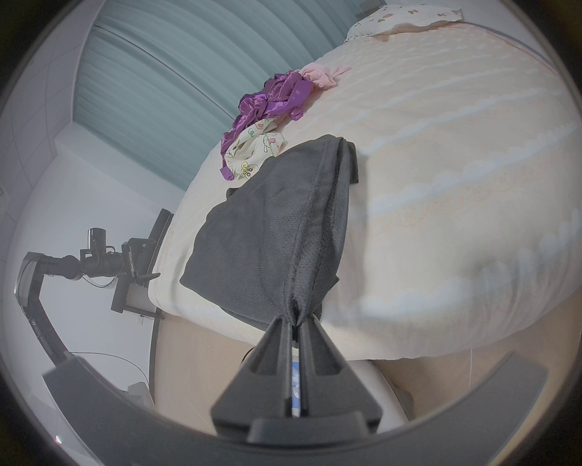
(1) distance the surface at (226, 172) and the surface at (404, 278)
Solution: I'd say 0.455 metres.
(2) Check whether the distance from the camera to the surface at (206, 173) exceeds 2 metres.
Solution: no
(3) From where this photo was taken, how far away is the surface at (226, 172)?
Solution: Its depth is about 0.407 metres.
